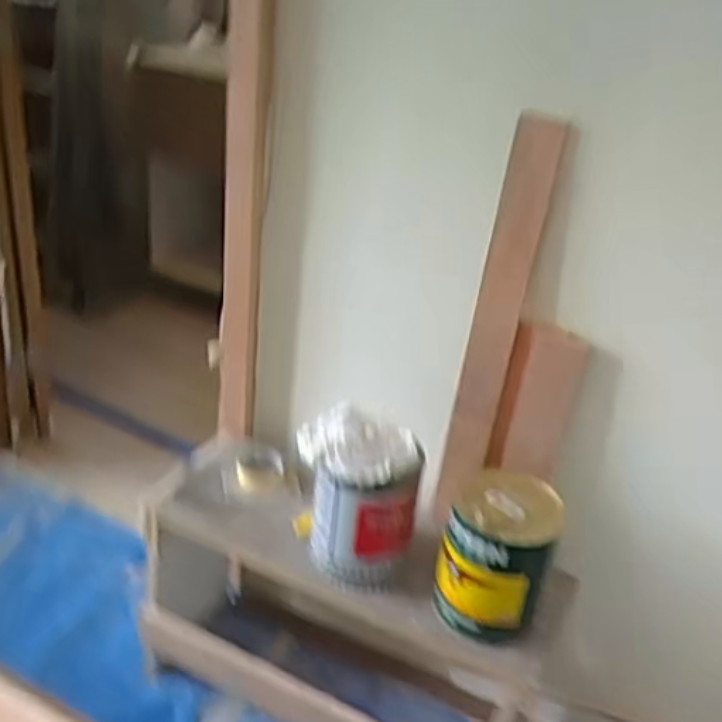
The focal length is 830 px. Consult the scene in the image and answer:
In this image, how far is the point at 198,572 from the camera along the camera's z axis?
1676mm

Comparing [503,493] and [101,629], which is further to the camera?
[101,629]

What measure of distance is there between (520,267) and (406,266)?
0.960 feet

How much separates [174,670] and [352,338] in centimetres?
72.0

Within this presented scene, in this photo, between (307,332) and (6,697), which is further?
(307,332)

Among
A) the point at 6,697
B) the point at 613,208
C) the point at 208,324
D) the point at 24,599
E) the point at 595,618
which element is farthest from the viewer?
the point at 208,324

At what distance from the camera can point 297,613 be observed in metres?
1.717

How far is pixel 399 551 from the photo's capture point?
1.246 m

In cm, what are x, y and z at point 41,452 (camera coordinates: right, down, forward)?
(-79.6, 22.9, 206.8)

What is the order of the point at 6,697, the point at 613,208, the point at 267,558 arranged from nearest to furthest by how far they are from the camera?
the point at 6,697
the point at 613,208
the point at 267,558

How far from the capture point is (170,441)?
2341mm

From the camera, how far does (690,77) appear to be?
1.006m

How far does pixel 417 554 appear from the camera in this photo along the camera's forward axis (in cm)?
128.2

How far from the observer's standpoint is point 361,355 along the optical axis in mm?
1667

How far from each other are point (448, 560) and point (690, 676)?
0.628m

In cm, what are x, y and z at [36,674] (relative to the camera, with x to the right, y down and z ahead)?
(-63.3, 61.1, 160.8)

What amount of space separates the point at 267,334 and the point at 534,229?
0.620 metres

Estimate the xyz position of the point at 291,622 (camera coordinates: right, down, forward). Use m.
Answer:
(-0.143, 0.539, 1.701)

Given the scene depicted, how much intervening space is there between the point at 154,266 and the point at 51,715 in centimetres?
190.3

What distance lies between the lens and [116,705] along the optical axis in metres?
1.549

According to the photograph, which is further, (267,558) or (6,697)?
(267,558)

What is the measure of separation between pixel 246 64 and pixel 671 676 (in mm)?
1280

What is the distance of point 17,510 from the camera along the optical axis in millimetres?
1910
